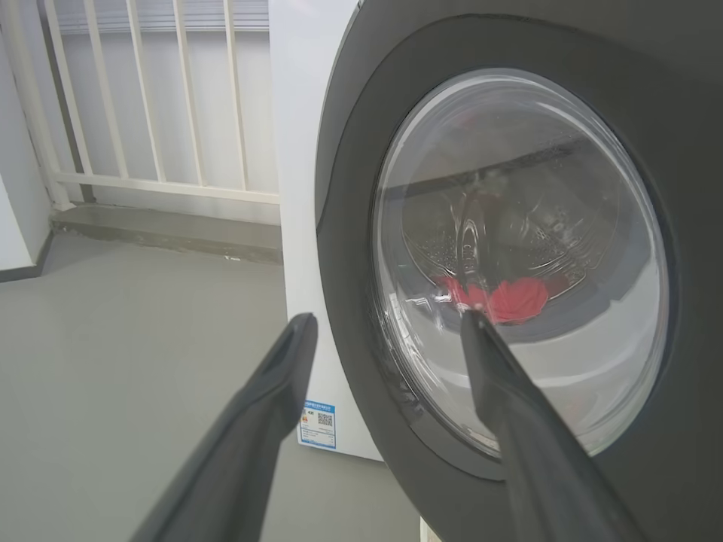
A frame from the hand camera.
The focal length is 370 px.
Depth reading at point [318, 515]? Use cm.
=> 55.0
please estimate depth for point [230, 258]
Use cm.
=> 131.3
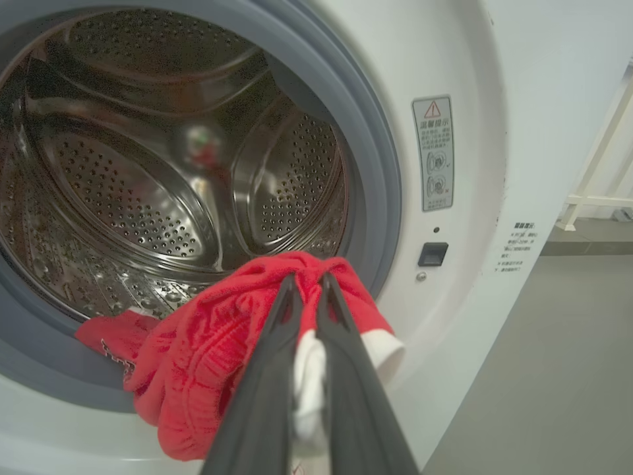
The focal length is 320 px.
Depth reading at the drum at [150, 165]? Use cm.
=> 48.4
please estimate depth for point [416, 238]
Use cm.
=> 24.7
